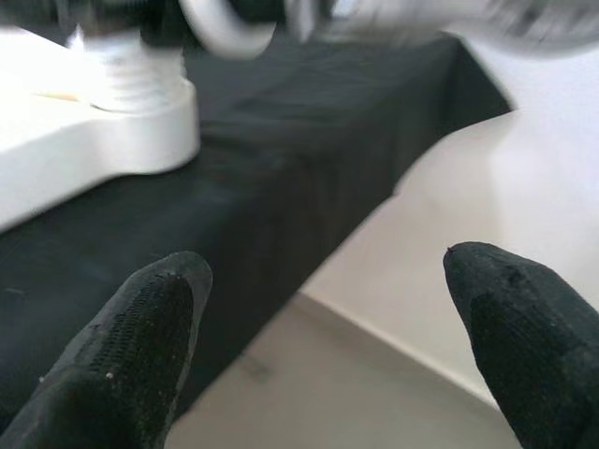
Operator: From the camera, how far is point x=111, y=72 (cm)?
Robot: 19.8
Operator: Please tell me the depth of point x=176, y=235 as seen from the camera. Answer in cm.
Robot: 20.8
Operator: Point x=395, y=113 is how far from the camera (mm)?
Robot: 364
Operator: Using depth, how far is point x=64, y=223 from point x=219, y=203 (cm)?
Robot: 8.3
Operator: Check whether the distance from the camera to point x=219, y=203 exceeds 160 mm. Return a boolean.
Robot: true
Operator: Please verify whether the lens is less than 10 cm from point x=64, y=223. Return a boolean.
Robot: false
